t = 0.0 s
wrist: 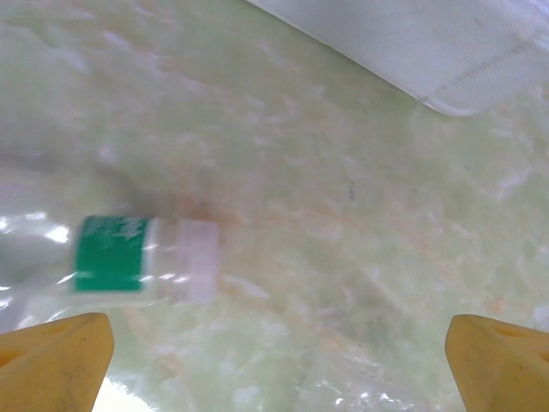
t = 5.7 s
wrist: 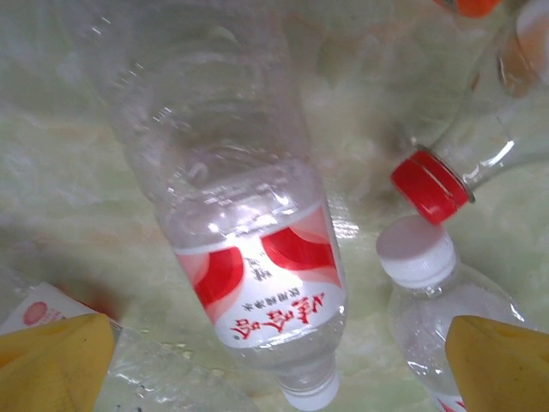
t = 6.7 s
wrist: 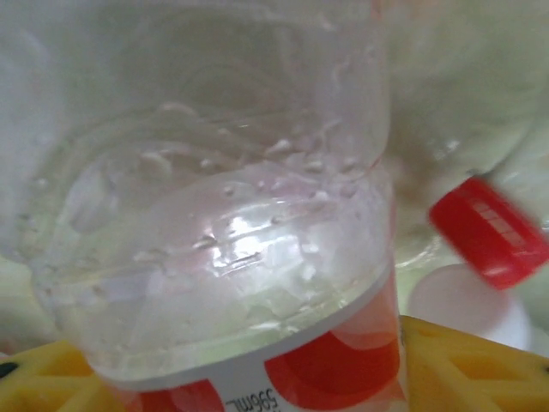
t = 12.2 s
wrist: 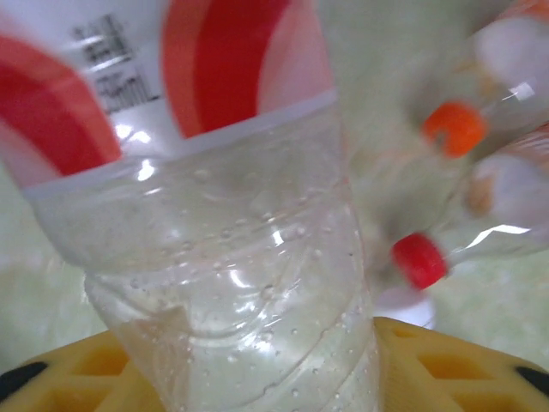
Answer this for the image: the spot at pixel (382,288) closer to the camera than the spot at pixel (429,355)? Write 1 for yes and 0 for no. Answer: 0
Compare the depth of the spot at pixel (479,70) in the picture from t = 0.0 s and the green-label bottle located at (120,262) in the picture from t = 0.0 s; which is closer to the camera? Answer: green-label bottle located at (120,262) in the picture from t = 0.0 s
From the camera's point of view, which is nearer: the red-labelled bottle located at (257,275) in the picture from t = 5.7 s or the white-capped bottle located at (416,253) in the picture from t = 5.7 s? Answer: red-labelled bottle
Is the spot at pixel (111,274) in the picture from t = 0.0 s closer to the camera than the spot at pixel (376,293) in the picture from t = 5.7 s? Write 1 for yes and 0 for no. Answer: 1
